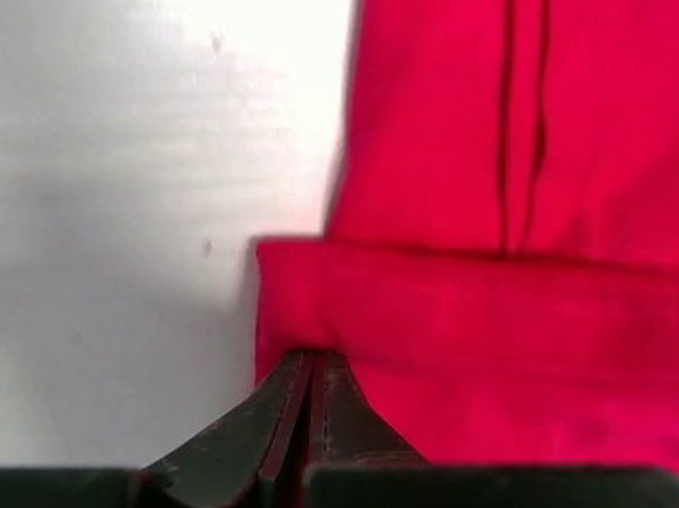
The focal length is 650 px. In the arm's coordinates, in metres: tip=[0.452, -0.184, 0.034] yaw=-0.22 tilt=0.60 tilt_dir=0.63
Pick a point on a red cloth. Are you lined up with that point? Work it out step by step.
Red cloth: pixel (597, 254)
Spot straight below the gripper: (299, 347)
Offset right in the image ≈ 0.081 m
Offset up in the image ≈ 0.014 m
Image right, in the arm's axes = (cos(yaw), sin(yaw)) = (cos(-0.22), sin(-0.22)) = (0.976, -0.218)
Image up, in the arm's axes = (-sin(yaw), cos(yaw)) = (0.218, 0.976)
Move = offset right * image right + offset up * image up = 0.081 * (0.976, -0.218) + 0.014 * (0.218, 0.976) = (0.082, -0.004) m
Target = tip + move = (0.452, -0.184) + (0.082, -0.004) = (0.534, -0.188) m
Distance to move = sqrt(0.082^2 + (-0.004)^2) = 0.082 m
Lined up (within 0.02 m)? 0.082 >= 0.02, so no
